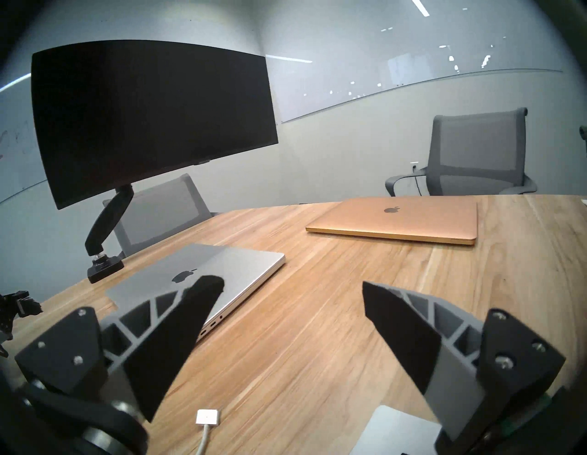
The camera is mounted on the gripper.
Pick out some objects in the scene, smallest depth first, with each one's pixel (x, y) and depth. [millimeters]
1. white cable connector: [207, 418]; 152 mm
2. gold laptop: [453, 220]; 339 mm
3. silver laptop: [242, 271]; 350 mm
4. black curved monitor: [108, 115]; 447 mm
5. gray mesh office chair: [482, 153]; 798 mm
6. gray mesh office chair: [154, 214]; 1062 mm
7. whiteboard: [320, 54]; 2132 mm

